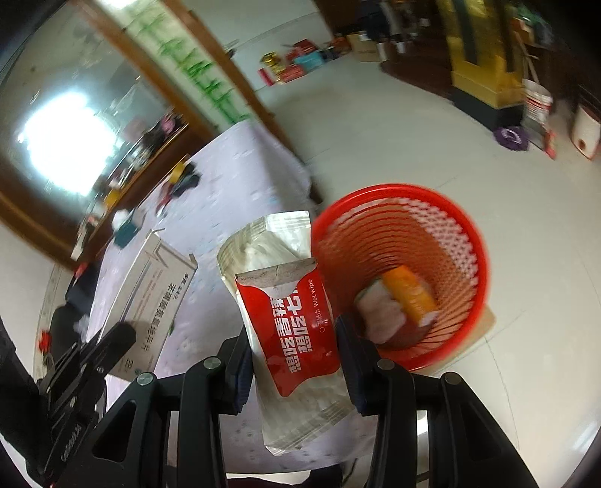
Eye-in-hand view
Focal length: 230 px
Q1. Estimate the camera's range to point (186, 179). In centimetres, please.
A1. 58.9 cm

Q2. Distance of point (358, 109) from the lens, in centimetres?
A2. 170.9 cm

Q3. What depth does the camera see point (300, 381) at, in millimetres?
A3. 91 mm

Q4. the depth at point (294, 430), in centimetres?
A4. 8.8 cm

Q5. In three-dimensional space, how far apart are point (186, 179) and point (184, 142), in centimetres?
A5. 41.1 cm

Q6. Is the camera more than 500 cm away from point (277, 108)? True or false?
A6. false

